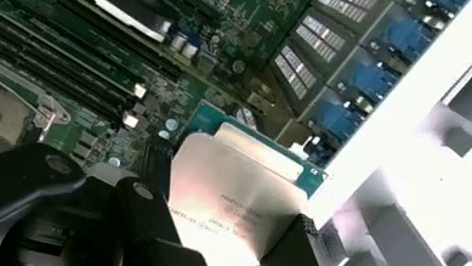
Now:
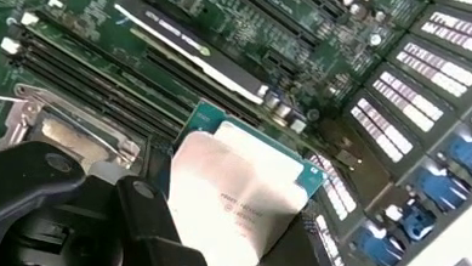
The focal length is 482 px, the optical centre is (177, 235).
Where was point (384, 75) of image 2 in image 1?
[306, 20]
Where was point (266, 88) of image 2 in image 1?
[170, 27]
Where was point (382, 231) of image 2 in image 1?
hidden
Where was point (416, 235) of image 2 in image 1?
hidden
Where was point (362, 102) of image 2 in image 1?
[285, 49]
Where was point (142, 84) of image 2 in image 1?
[55, 33]
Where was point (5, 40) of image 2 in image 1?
out of view
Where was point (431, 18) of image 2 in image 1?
out of view
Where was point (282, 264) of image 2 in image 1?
on the gripper
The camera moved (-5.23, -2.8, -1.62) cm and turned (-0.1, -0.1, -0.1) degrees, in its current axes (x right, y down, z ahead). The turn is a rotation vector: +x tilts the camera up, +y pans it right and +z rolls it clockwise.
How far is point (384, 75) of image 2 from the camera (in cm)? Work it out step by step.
Match in image 1: (306, 20)
Lens distortion: small
Corrected for the turn = (306, 20) rotated by (0.1, 0.1, 0.1) degrees = (307, 19)
Disparity in x = 307 - 384 = -77 px
Pixels from centre = 307 - 177 = 130 px
Depth = (focal length · move right - pixels from centre · move ahead) / disparity = (482 · (-5.23) - 130 · (-1.62)) / (-77) = (-2520.86 - (-210.6)) / (-77) = -2310.26 / (-77) = 30.0 cm
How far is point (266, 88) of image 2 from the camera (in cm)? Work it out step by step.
Match in image 1: (170, 27)
Lens distortion: small
Corrected for the turn = (170, 27) rotated by (0.1, 0.1, 0.1) degrees = (171, 26)
Disparity in x = 171 - 266 = -95 px
Pixels from centre = 171 - 177 = -6 px
Depth = (focal length · move right - pixels from centre · move ahead) / disparity = (482 · (-5.23) - (-6) · (-1.62)) / (-95) = (-2520.86 - 9.72) / (-95) = -2530.58 / (-95) = 26.6 cm
